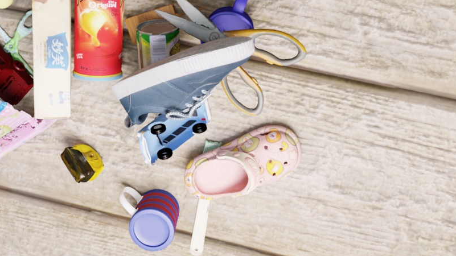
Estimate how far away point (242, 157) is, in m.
0.790
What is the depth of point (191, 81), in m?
0.685
